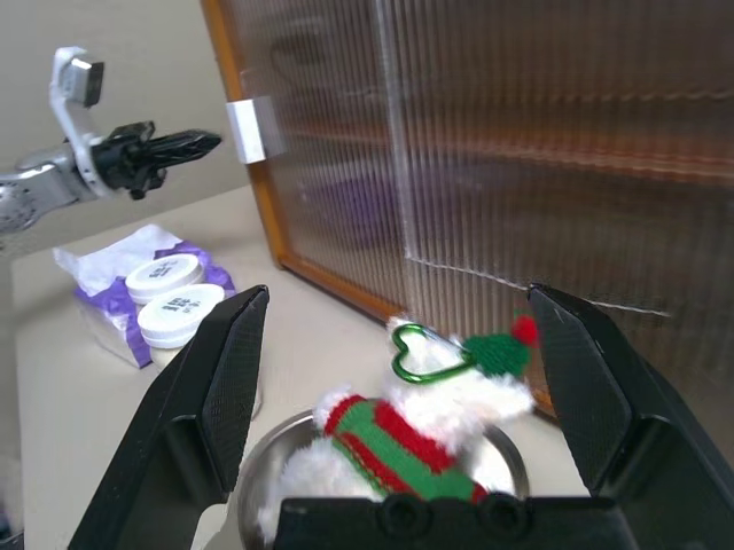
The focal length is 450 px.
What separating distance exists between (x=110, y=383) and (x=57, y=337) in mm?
138

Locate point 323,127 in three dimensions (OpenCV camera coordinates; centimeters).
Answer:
(-2.7, -11.5, 35.0)

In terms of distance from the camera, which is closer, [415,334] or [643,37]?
[643,37]

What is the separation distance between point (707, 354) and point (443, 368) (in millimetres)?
121

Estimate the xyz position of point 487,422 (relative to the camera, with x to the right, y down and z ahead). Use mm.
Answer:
(58, 66, 201)

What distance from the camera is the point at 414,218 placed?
1.005ft

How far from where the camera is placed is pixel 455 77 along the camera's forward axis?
0.238 meters

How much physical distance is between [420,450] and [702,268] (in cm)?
14.5

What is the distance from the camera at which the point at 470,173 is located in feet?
0.843

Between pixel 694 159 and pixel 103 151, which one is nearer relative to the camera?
pixel 694 159

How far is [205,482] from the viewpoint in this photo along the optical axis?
74 millimetres

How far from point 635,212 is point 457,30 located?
0.124m

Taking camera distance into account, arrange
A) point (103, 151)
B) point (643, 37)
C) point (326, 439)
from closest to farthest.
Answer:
1. point (643, 37)
2. point (326, 439)
3. point (103, 151)

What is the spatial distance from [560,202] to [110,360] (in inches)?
16.01

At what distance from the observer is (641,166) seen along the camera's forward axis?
0.622 feet

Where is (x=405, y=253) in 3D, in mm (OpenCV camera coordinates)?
(34, -16, 331)

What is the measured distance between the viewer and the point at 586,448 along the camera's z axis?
0.080m

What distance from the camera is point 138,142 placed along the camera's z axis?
0.437m

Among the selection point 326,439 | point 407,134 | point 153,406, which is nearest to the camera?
point 153,406

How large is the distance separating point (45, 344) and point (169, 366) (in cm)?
49.3

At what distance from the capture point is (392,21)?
0.253 metres

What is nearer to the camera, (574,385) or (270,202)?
(574,385)

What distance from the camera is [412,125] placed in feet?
0.897
